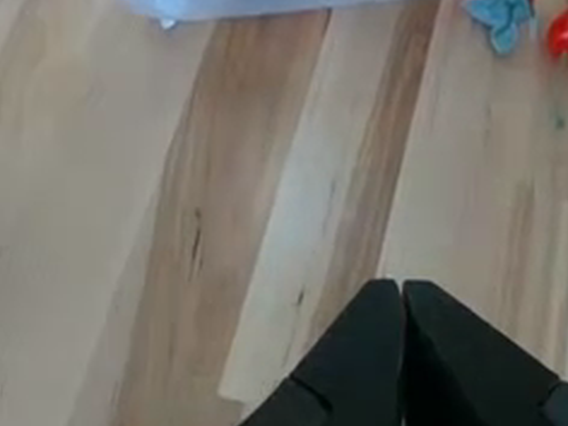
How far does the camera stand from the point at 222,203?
288 millimetres

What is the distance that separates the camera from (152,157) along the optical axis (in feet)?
0.948

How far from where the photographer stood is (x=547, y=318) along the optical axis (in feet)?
0.960

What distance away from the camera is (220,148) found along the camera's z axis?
0.294 metres

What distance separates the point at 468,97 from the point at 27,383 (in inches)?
7.80

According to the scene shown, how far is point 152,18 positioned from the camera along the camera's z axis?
12.12 inches

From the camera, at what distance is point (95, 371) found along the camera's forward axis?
0.863 ft

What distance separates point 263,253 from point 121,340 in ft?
0.187

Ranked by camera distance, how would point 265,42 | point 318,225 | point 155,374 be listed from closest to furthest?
point 155,374 < point 318,225 < point 265,42

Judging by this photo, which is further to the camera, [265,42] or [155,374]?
[265,42]

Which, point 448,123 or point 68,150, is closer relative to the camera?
point 68,150

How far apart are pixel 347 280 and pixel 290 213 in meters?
0.033

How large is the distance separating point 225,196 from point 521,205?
4.63 inches

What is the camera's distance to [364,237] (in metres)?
0.292

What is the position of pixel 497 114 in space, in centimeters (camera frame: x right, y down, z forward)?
(8.9, -4.1, 31.8)

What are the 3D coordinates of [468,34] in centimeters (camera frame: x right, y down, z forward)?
(7.9, -7.7, 32.8)

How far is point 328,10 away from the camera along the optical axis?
0.321 metres

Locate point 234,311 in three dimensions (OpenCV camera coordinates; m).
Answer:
(-0.017, 0.034, 0.276)

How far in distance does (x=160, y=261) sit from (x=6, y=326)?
54 mm

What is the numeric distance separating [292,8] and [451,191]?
0.099 m

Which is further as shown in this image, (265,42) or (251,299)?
(265,42)

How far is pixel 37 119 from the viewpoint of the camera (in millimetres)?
287

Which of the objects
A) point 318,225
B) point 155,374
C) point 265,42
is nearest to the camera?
point 155,374
